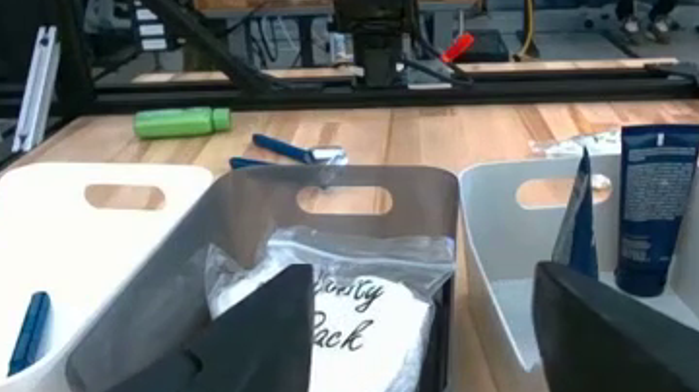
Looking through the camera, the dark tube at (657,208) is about 348 mm away.
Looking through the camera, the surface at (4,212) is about 391 mm away.
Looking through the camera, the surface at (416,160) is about 589 mm away.
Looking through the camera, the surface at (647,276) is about 361 mm away.
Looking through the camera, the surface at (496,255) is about 385 mm away.
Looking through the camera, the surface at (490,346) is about 306 mm away.
